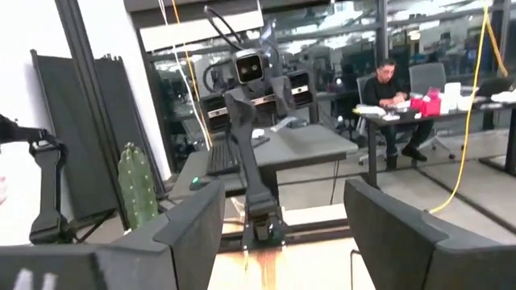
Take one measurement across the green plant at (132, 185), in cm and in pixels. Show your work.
Real size ≈ 6.8 cm
Opposite edges: (121, 188), (152, 181)
Size in pixels = √((152 - 121)² + (188 - 181)²) = 32 px
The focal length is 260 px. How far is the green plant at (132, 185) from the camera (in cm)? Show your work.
Distance = focal length × real size / size in pixels = 260 × 6.8 / 32 = 55.2 cm
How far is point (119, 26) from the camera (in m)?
3.479
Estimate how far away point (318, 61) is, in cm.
399.8
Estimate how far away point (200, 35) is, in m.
3.725
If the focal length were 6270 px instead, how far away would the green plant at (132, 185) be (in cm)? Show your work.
Distance = focal length × real size / size in pixels = 6270 × 6.8 / 32 = 1332.4 cm
